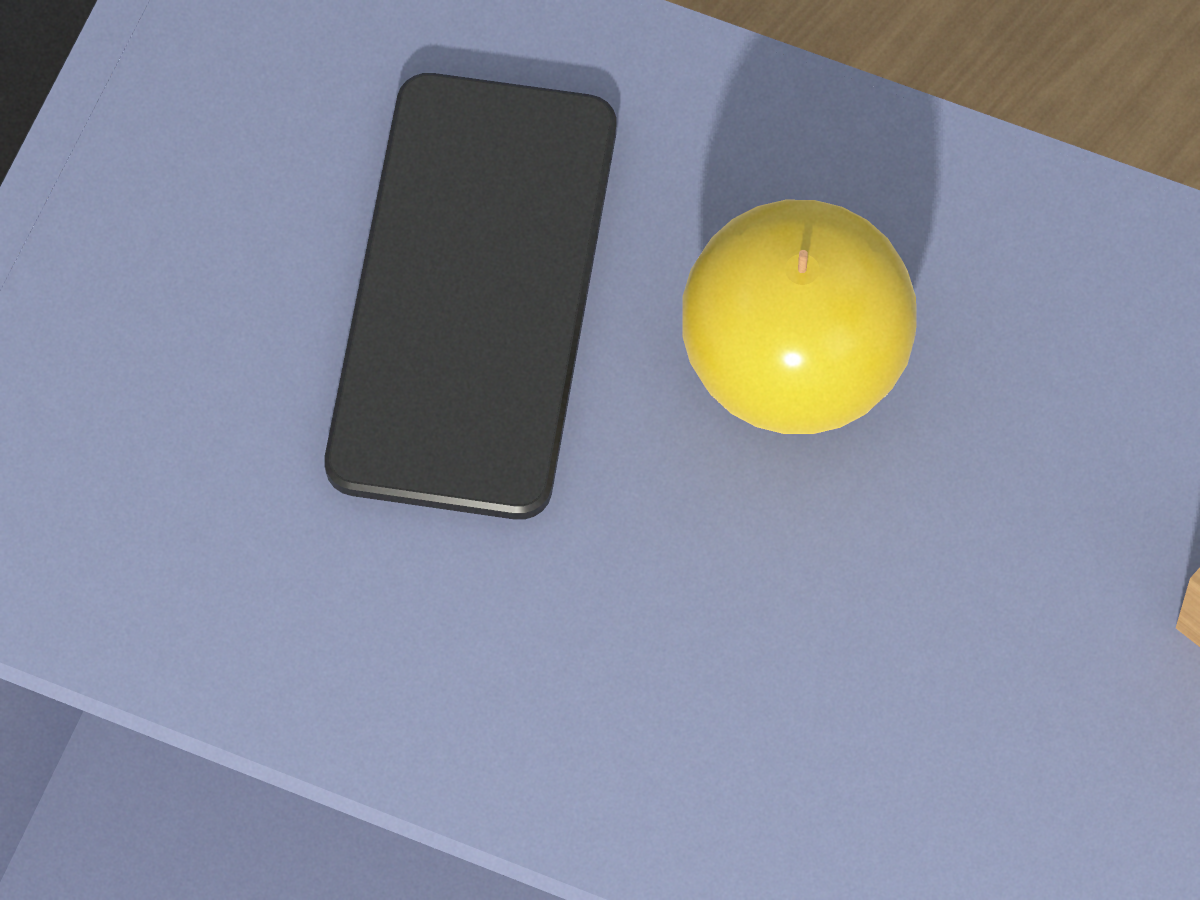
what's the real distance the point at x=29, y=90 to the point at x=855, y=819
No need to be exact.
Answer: 3ft
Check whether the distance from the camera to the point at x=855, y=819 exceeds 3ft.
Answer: yes
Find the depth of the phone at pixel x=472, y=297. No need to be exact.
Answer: 4ft
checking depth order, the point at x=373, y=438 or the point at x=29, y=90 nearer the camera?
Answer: the point at x=373, y=438
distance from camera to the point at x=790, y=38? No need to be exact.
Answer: 7ft
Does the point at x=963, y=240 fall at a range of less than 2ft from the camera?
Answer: no
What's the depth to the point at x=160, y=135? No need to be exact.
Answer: 5ft
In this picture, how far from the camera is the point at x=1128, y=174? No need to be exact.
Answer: 5ft
